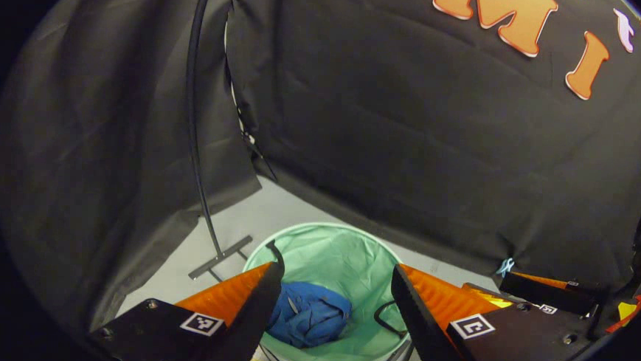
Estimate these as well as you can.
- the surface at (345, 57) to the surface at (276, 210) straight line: 69.5 cm
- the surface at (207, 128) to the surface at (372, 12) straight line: 68.8 cm
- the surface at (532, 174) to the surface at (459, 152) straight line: 32.5 cm
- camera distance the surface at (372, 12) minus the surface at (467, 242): -41.3 cm
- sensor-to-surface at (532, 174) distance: 60.0 cm
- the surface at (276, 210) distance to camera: 94.8 cm
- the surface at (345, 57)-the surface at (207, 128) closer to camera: The surface at (345, 57)
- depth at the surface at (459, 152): 68.3 cm
